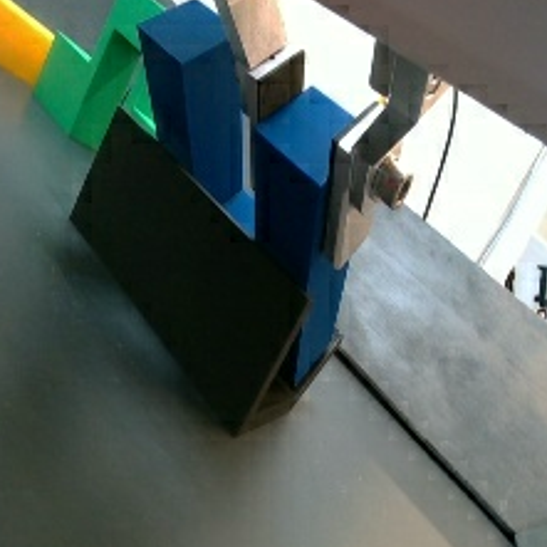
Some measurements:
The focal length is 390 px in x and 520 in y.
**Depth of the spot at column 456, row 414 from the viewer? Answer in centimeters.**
About 34.4 centimeters

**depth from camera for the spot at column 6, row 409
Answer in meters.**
About 0.090 meters

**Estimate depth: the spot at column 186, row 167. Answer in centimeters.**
About 18.2 centimeters

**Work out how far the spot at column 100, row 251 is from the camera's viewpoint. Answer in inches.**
About 7.1 inches

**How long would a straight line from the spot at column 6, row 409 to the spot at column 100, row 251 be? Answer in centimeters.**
About 9.8 centimeters

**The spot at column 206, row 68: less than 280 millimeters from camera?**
Yep

